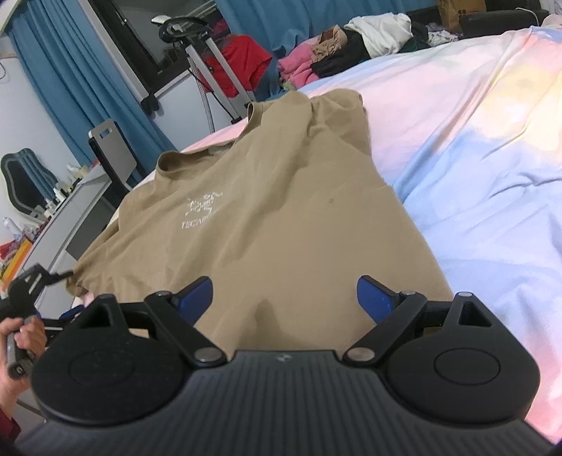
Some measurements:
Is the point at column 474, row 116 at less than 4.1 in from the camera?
No.

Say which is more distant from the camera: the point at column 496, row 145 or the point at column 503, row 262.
point at column 496, row 145

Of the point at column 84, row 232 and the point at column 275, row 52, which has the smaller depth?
point at column 275, row 52

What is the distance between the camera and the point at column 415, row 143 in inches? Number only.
10.0

